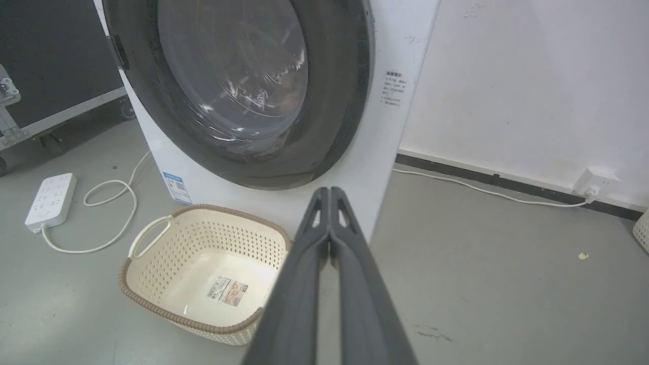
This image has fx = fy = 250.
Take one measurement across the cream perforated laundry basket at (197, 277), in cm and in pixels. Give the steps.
True span ≈ 25.8 cm
Edges: (178, 325), (225, 208)
Apparent span = √((225 - 178)² + (325 - 208)²) = 126 px
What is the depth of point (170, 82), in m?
0.48
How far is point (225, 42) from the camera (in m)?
0.43
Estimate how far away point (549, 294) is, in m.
0.61
